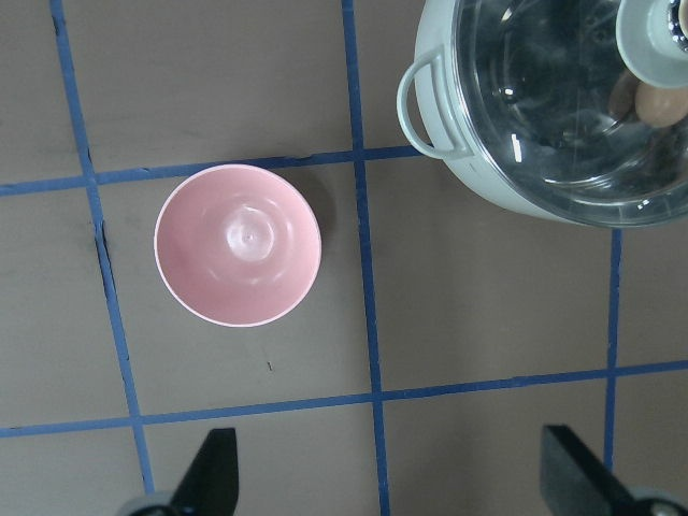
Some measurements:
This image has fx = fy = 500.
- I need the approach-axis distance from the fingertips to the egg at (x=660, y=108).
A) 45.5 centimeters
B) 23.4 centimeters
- B)
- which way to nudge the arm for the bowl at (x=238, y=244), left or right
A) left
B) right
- A)
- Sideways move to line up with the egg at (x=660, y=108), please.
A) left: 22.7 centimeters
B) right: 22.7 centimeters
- B)
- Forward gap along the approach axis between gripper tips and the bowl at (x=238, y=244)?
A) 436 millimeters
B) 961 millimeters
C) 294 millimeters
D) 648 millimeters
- C)
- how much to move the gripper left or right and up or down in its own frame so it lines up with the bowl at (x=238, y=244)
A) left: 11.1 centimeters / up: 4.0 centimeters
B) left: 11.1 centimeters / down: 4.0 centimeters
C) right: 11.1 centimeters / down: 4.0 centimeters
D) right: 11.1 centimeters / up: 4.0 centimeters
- A)
